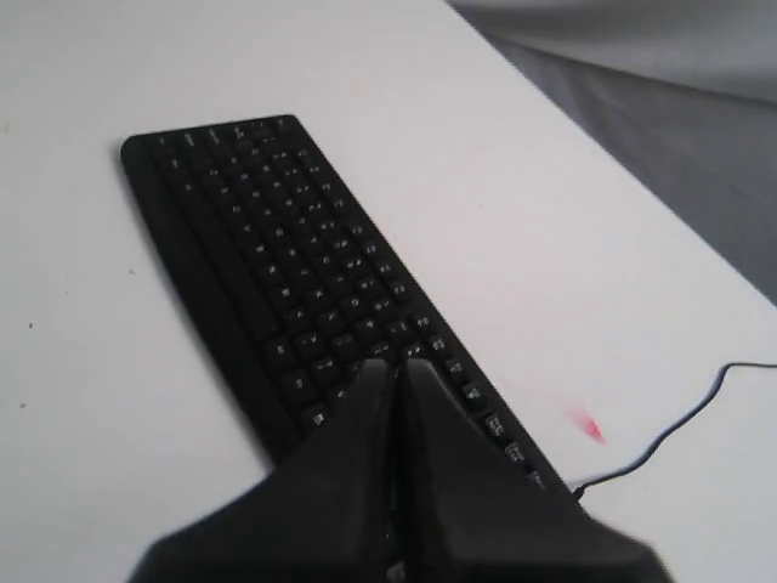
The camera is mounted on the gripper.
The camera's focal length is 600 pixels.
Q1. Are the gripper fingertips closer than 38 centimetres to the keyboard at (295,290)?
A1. Yes.

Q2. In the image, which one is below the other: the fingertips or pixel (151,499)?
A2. Pixel (151,499).

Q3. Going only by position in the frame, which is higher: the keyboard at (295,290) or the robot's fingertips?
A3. The keyboard at (295,290).

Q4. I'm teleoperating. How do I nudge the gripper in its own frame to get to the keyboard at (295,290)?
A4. 5.8 centimetres left; 7.6 centimetres down; 25.5 centimetres forward.

